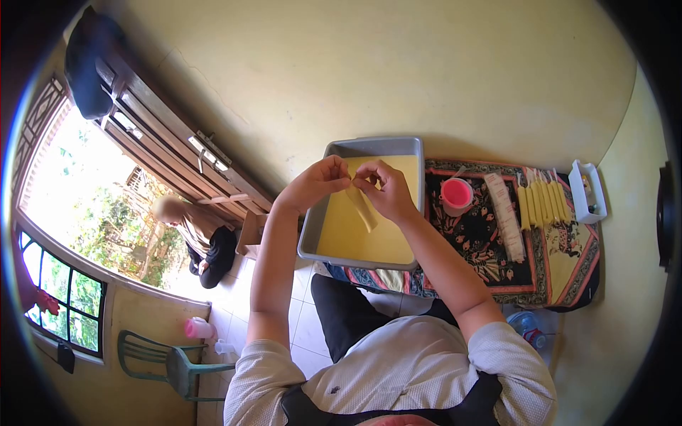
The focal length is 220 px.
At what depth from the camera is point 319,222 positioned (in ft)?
2.050

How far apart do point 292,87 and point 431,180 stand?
0.516 meters

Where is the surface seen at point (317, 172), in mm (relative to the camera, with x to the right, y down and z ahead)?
(-47, -81, 407)

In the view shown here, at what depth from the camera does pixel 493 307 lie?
33.4 cm

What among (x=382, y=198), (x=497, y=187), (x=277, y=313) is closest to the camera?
(x=382, y=198)

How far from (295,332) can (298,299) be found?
0.748 ft

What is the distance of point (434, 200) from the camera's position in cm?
61.1

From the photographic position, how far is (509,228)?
0.488 meters

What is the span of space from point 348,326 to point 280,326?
0.931ft

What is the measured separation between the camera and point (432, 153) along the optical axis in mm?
682

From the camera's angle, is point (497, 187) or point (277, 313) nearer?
point (277, 313)

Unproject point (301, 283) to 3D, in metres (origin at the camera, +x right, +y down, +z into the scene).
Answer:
(-0.265, 0.447, 1.362)

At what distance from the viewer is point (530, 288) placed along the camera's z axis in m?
0.407

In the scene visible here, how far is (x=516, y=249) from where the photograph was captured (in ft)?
1.497

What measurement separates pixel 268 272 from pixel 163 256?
5924 mm

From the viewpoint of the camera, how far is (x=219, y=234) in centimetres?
151.8

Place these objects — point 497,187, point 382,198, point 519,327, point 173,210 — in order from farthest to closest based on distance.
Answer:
point 173,210, point 519,327, point 497,187, point 382,198

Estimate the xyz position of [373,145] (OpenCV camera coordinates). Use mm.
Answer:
(97, -216, 647)

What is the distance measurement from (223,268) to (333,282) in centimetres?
132.1

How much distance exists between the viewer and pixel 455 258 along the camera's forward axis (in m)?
0.374

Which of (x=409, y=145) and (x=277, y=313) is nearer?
(x=277, y=313)

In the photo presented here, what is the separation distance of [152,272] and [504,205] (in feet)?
19.529
